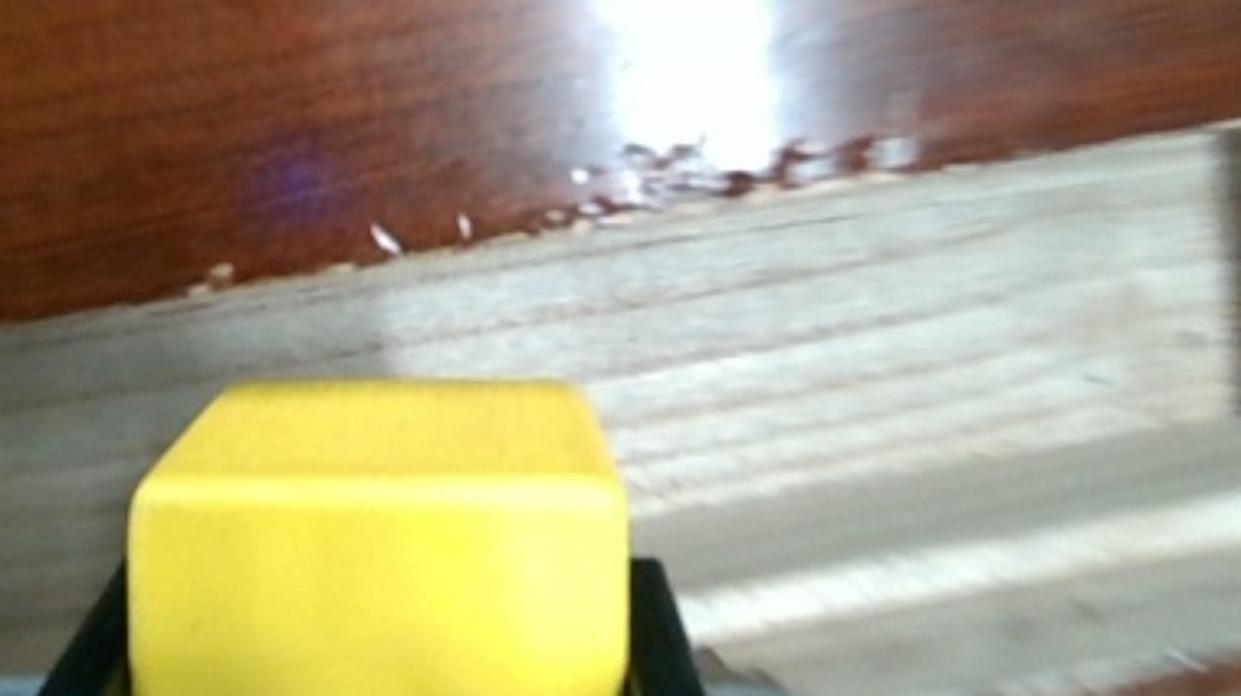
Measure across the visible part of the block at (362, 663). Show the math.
Physical size: about 4.8 cm
Edge pixels: (132, 663), (625, 663)
Size in the image = 625 - 132 = 493 px
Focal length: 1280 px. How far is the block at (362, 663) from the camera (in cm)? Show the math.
Depth = focal length * physical size / size in the image = 1280 * 4.8 / 493 = 12.5 cm
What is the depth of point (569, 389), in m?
0.168
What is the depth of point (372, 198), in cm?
16.3
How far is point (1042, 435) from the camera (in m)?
0.270
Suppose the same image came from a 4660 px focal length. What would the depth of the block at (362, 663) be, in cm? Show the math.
Depth = focal length * physical size / size in the image = 4660 * 4.8 / 493 = 45.4 cm
